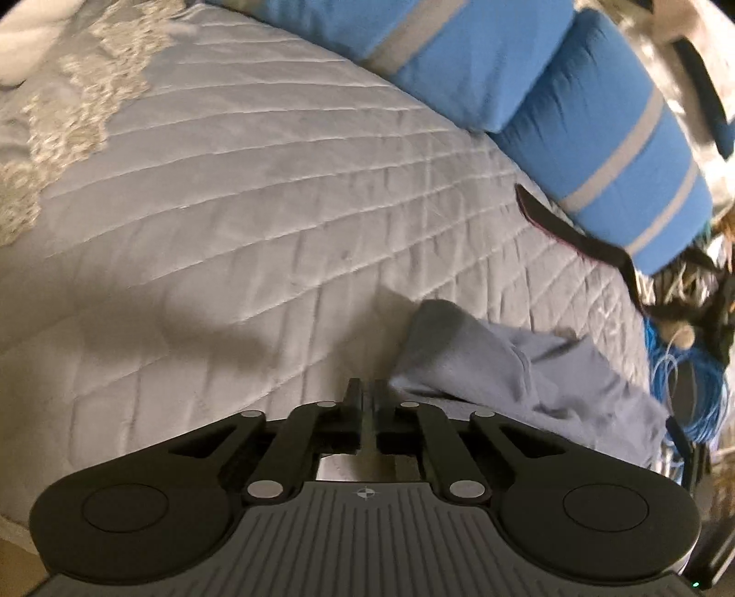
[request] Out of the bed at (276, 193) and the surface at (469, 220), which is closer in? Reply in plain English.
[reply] From the camera's viewpoint, the closer of the bed at (276, 193) and the surface at (469, 220) is the bed at (276, 193).
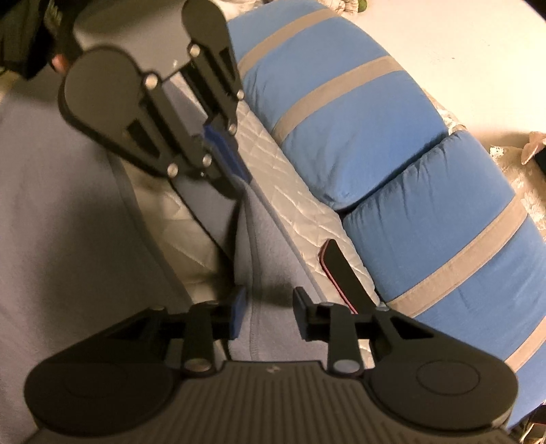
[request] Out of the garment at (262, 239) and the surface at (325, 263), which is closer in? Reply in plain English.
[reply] From the camera's viewpoint, the closer of the garment at (262, 239) and the surface at (325, 263) is the garment at (262, 239).
